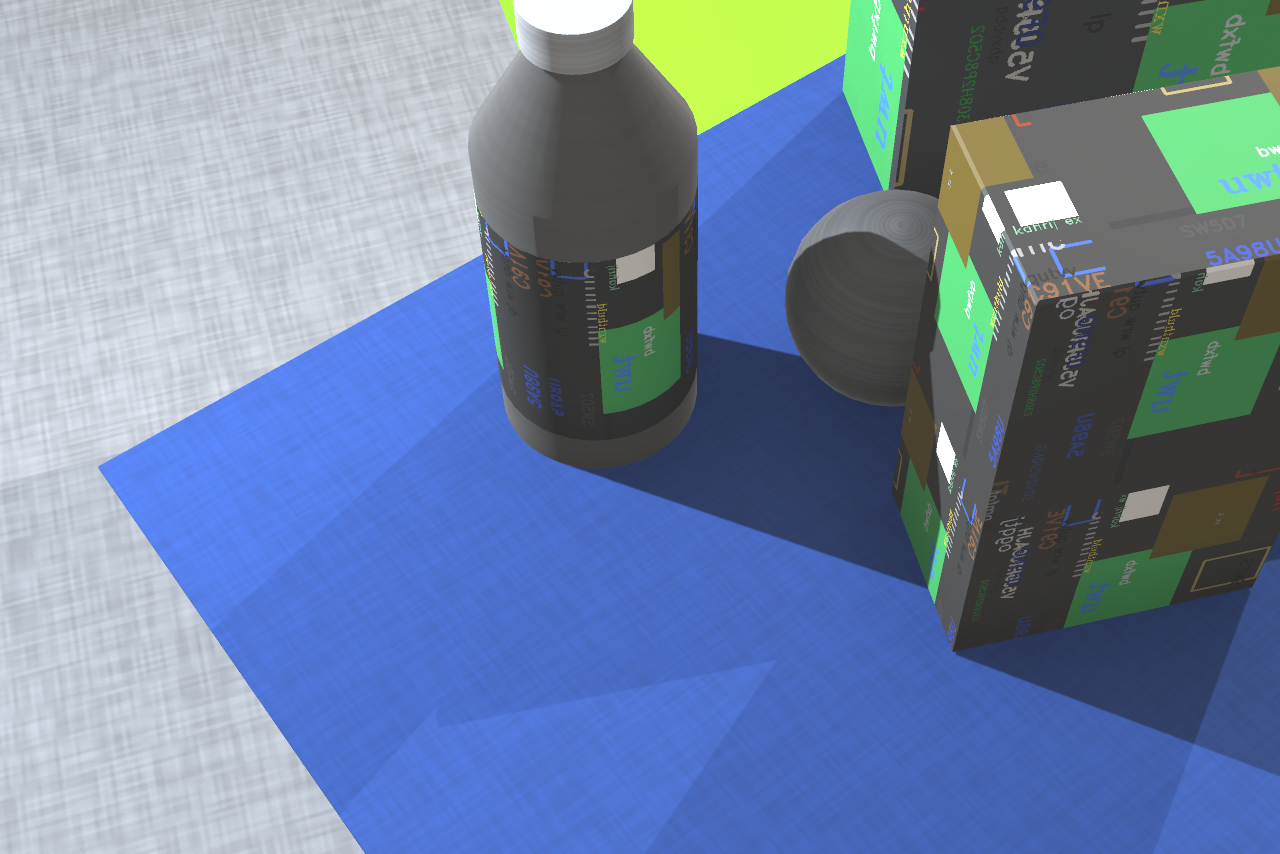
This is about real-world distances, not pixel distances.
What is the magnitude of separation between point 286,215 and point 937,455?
111.8 centimetres

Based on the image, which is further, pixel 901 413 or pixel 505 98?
pixel 901 413

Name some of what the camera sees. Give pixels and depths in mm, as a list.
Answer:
- box (1098, 361): 409 mm

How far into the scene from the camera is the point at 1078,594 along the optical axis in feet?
1.64

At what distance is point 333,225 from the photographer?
1.51 metres

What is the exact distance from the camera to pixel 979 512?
1.503 ft

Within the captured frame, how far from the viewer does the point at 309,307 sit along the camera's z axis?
1.46 m

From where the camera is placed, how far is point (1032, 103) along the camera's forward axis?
1.924ft

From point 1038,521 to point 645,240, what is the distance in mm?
128

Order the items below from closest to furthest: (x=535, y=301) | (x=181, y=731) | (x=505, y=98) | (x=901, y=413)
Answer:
1. (x=505, y=98)
2. (x=535, y=301)
3. (x=901, y=413)
4. (x=181, y=731)

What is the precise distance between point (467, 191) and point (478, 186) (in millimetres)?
1068

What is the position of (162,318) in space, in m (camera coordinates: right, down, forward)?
(-0.392, -0.089, 1.453)

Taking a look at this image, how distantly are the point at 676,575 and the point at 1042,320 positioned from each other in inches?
6.78

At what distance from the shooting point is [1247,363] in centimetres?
42.4

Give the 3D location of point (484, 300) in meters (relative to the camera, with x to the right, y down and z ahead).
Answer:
(-0.052, -0.043, 0.595)

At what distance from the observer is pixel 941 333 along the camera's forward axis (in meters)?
0.46

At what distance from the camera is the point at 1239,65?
59.3cm

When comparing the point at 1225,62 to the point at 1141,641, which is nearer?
the point at 1141,641
